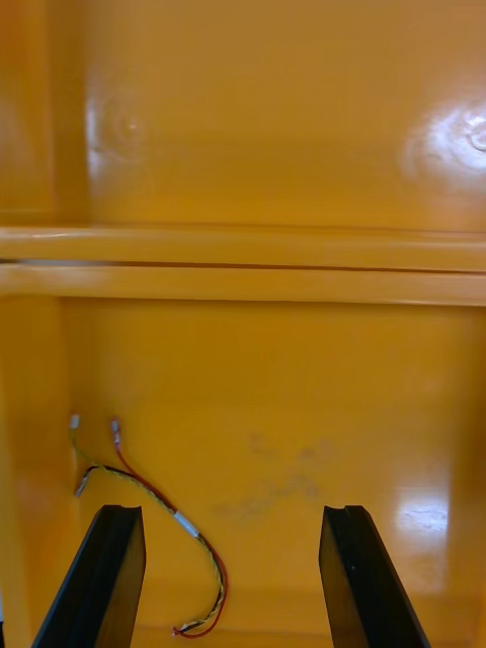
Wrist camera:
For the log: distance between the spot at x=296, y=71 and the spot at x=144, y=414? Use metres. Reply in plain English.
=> Just about 0.230 m.
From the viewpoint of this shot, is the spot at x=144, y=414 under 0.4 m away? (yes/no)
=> yes
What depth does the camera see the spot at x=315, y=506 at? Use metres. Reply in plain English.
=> Somewhere near 0.281 m.
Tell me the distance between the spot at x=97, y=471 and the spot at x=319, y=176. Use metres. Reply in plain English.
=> Looks like 0.244 m.
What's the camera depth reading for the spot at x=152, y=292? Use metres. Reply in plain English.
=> Estimated at 0.188 m.
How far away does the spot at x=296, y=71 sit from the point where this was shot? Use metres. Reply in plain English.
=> It's roughly 0.223 m from the lens.
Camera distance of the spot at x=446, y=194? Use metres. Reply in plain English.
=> Estimated at 0.236 m.
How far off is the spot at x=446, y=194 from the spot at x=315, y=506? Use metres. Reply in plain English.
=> roughly 0.222 m
